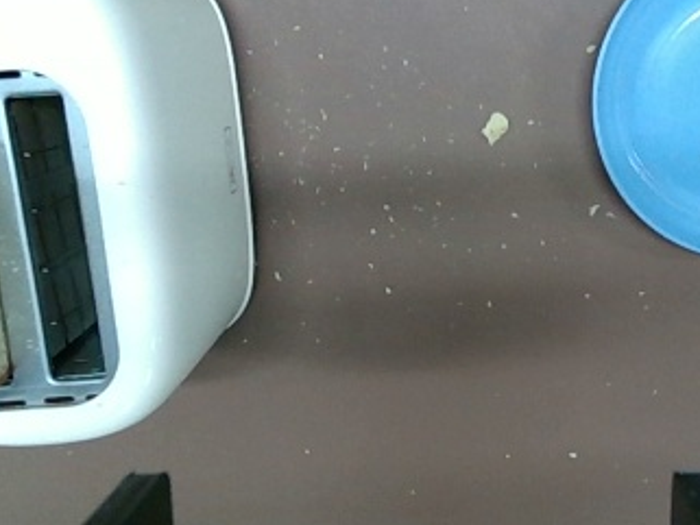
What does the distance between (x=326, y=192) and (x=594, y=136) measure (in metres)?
0.17

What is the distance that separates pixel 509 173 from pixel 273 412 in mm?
221

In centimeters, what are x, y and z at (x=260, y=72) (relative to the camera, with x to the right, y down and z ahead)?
(-5.3, -11.6, 51.8)

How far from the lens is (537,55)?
49.3 centimetres

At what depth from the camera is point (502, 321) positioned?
0.54 meters

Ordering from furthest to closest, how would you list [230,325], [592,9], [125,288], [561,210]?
1. [230,325]
2. [561,210]
3. [592,9]
4. [125,288]

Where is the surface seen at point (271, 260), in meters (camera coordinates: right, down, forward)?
(-0.048, -0.003, 0.551)

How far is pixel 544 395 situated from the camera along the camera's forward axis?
0.56m

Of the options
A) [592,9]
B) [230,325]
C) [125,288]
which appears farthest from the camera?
[230,325]

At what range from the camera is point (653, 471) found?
561 mm

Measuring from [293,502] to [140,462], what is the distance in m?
0.10

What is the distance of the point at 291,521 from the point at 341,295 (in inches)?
6.49

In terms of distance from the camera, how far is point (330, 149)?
526 millimetres

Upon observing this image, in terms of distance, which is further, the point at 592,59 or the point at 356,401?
the point at 356,401

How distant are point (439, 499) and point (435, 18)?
1.045 feet

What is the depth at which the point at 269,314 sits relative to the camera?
1.845 feet

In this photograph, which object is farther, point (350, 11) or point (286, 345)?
point (286, 345)

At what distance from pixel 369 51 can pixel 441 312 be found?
0.17 metres

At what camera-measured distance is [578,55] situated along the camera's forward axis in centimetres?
49.0

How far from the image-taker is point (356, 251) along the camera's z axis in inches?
21.37

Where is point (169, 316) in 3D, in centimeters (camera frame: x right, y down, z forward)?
(-8.0, 2.3, 40.4)

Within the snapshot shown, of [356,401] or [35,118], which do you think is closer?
[35,118]

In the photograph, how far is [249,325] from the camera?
56.6 centimetres
